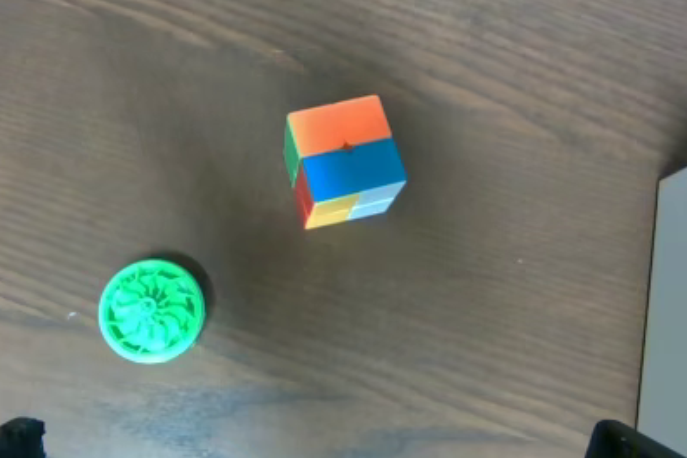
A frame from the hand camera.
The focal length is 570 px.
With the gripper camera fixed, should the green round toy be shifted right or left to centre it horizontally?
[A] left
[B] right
[B] right
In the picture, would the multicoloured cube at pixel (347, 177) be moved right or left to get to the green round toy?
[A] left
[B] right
[A] left
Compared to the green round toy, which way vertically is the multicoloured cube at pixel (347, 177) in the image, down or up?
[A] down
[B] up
[B] up
